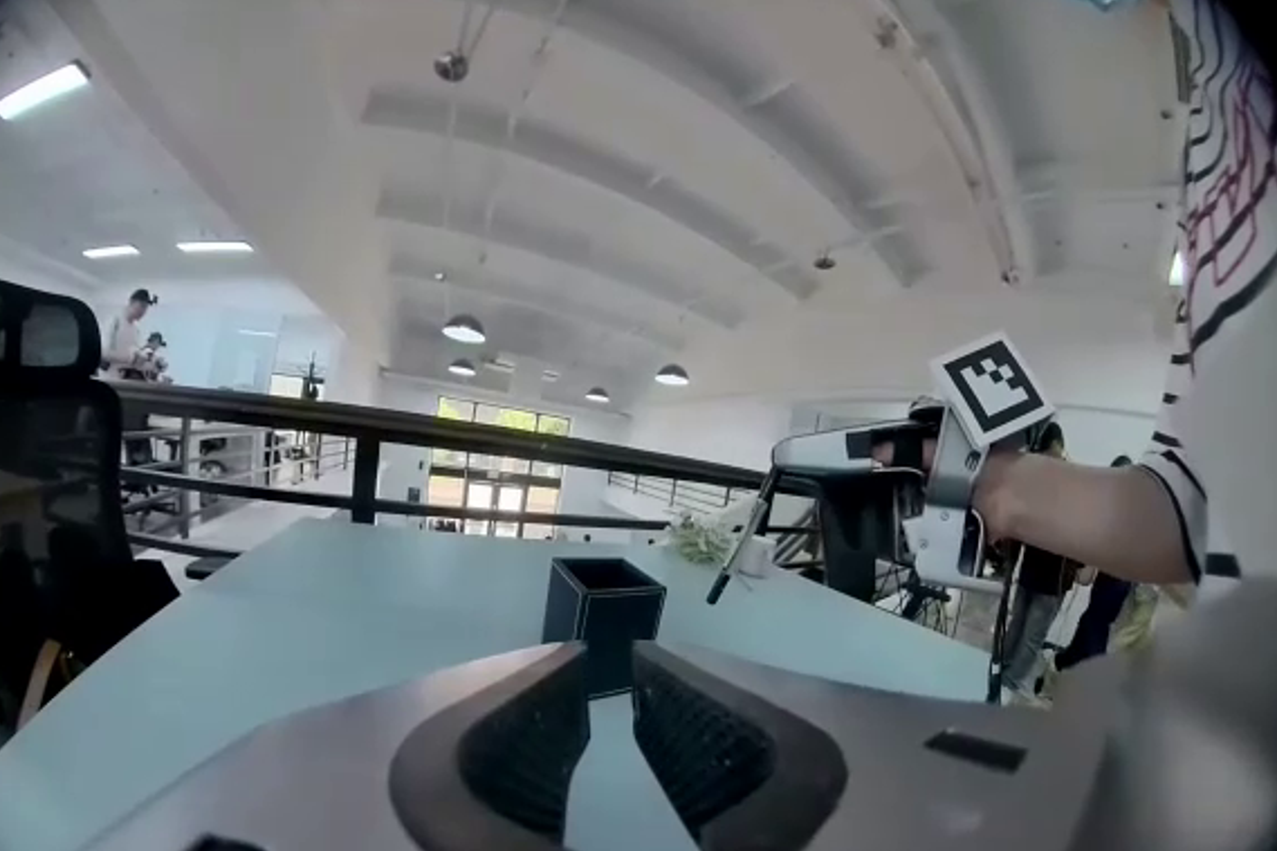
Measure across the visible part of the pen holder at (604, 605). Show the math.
Actual span: about 15.1 cm
Opposite edges: (593, 699), (611, 557)
Span in pixels = sqrt((611 - 593)^2 + (699 - 557)^2) = 143 px
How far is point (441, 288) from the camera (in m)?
4.87
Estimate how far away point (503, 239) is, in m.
3.96
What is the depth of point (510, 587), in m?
0.54
